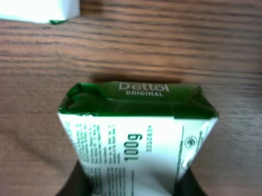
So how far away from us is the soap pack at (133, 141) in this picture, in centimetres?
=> 6.3 centimetres
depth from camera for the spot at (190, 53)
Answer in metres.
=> 0.078 metres
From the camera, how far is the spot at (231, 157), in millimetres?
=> 111 millimetres
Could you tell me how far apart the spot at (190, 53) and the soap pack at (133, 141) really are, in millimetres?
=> 46 millimetres
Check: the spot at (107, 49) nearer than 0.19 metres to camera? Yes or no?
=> yes
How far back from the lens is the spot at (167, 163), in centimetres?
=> 6.9 centimetres
